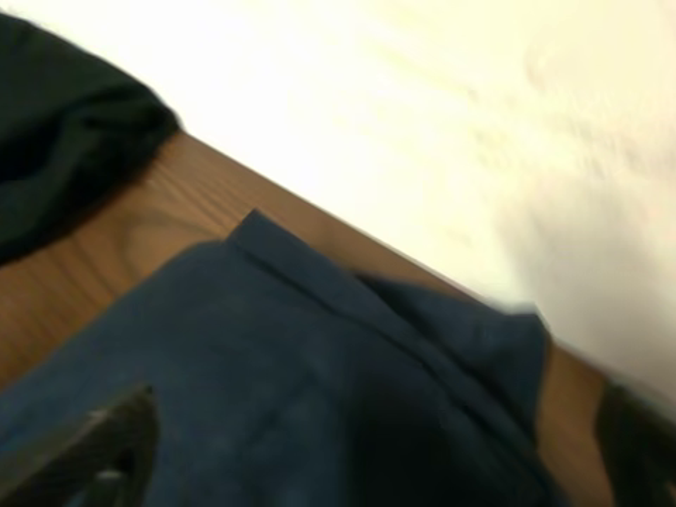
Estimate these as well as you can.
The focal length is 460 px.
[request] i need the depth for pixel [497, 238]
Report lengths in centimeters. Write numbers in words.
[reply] twenty-six centimetres
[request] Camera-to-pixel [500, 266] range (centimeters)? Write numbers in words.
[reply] twenty-eight centimetres
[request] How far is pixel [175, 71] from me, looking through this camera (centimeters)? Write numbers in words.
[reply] thirty-six centimetres
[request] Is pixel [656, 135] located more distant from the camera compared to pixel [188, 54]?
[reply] no
